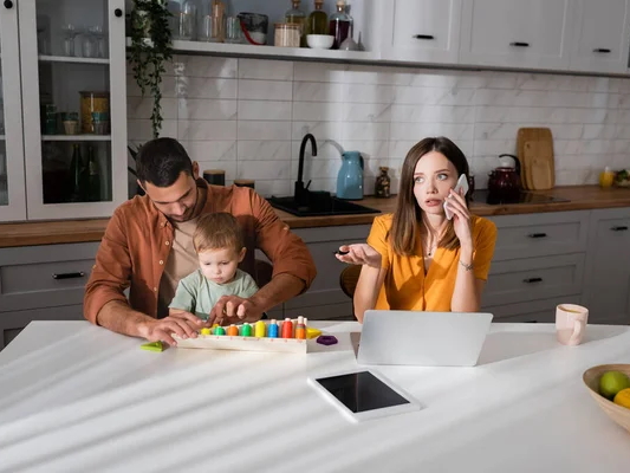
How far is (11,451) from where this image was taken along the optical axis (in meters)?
1.14

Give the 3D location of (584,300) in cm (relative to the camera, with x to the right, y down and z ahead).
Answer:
(158, 38, 398)

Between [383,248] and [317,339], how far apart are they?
1.51 ft

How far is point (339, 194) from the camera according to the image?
3.63 m

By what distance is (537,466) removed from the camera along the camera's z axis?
1.14 meters

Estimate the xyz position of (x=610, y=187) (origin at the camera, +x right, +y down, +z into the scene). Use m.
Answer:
(1.99, -0.33, 4.57)

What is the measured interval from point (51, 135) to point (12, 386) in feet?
5.25

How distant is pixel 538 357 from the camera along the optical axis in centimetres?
164

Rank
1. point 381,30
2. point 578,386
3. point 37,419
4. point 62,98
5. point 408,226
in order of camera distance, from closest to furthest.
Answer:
point 37,419, point 578,386, point 408,226, point 62,98, point 381,30

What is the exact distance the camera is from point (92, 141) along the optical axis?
2.85 m

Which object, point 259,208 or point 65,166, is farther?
point 65,166

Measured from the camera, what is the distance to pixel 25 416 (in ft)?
4.14

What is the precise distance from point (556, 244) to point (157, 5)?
2413 millimetres

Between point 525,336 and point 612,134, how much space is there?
3.38m

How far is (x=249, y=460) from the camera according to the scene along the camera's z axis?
113 centimetres

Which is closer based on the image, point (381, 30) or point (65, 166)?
point (65, 166)

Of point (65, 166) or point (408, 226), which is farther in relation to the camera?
point (65, 166)

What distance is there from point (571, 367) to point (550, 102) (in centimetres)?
314

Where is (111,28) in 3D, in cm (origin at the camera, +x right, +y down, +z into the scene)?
(-83, -84, 275)

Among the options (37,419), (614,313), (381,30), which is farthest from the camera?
(614,313)

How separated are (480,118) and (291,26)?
143 centimetres

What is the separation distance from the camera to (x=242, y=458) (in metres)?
1.13

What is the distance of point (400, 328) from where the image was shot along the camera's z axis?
1.52m
